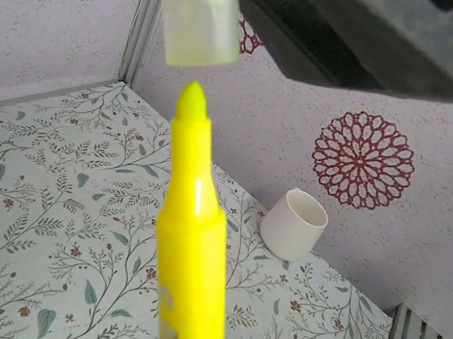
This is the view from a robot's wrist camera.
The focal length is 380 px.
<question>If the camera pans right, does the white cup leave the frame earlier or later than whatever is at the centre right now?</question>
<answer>Later</answer>
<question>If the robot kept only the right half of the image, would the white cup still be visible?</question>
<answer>Yes</answer>
